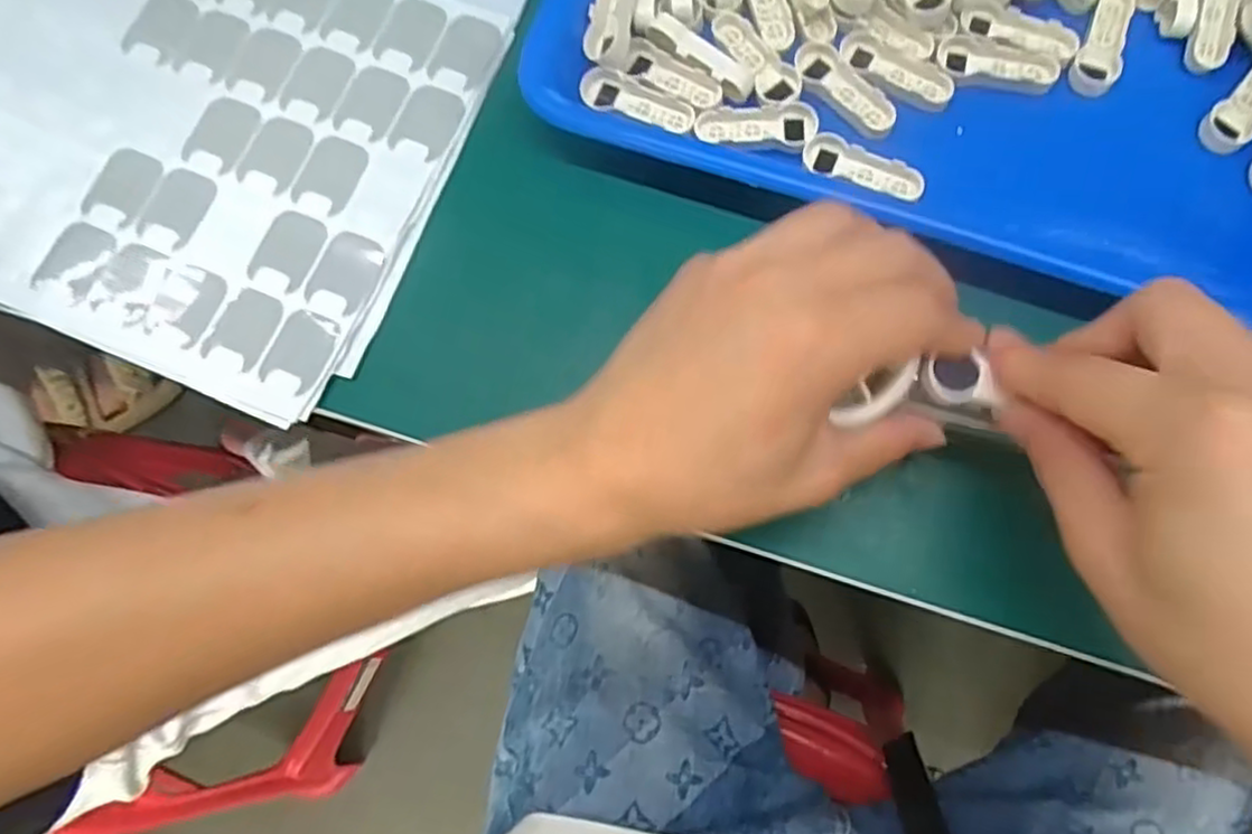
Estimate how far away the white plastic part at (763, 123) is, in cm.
31.6
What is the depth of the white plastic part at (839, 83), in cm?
31.9
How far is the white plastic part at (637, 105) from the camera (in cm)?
31.9
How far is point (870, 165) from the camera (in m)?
0.31
